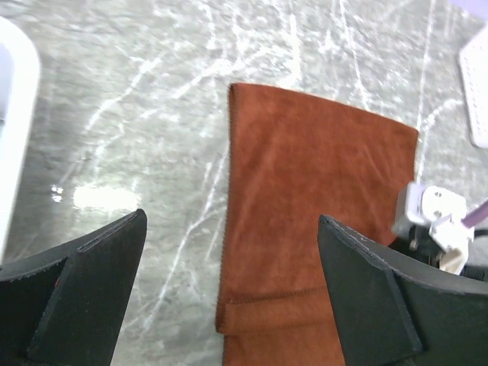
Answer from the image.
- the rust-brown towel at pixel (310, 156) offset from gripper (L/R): 9.1 cm to the right
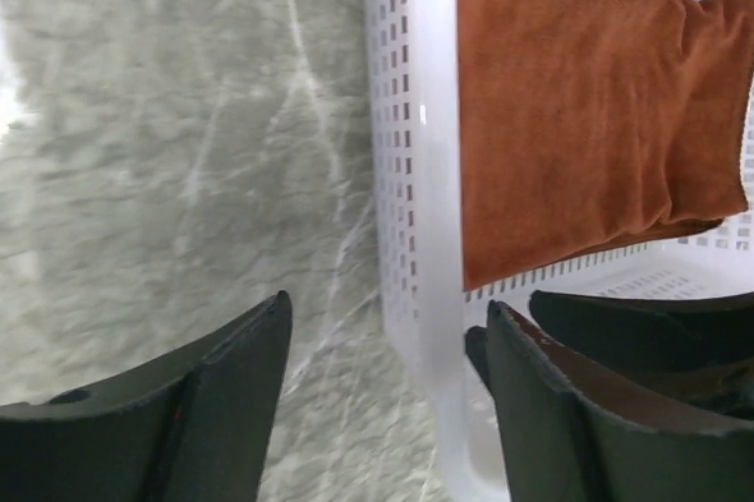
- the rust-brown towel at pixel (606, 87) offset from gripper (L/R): 12.9 cm to the right
